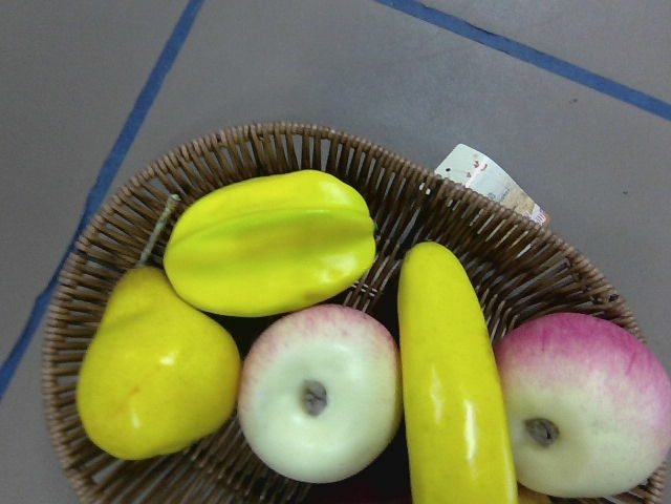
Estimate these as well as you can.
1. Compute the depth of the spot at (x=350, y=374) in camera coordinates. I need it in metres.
0.202 metres
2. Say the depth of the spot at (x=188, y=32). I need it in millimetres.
303 millimetres
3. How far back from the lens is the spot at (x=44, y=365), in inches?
9.3 inches
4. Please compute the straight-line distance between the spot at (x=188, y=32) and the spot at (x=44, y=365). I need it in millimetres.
210 millimetres
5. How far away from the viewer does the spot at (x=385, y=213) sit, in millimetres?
270 millimetres
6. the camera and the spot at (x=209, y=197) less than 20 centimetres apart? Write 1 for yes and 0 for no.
0
